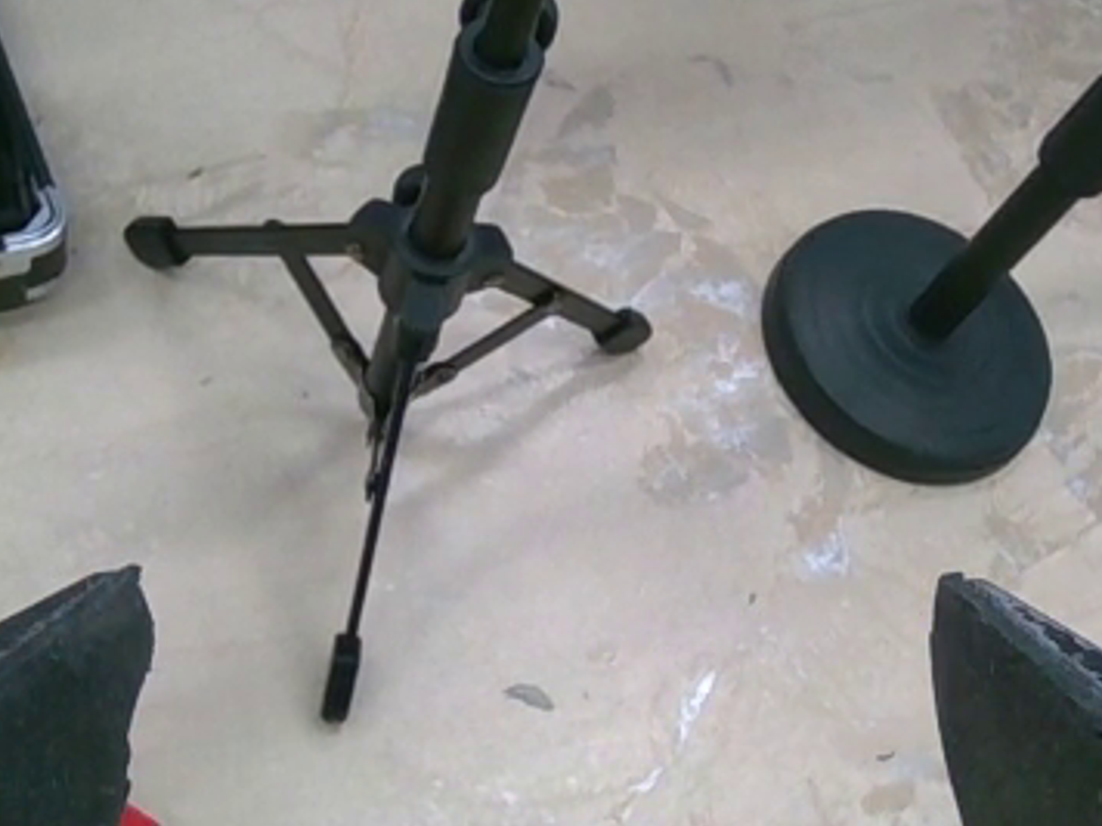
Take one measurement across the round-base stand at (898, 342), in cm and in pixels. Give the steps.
Actual size ≈ 10.7 cm
Endpoints: (792, 247), (1019, 449)
Size in the image = √((1019 − 792)² + (449 − 247)²) = 304 px
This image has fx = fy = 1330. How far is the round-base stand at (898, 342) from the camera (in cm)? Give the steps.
Distance = focal length × actual size / size in the image = 1330 × 10.7 / 304 = 46.8 cm
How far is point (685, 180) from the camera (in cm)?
50.0
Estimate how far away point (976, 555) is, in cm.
45.3
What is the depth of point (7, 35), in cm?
44.3
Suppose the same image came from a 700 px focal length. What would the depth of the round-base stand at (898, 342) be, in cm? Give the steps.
Distance = focal length × actual size / size in the image = 700 × 10.7 / 304 = 24.6 cm
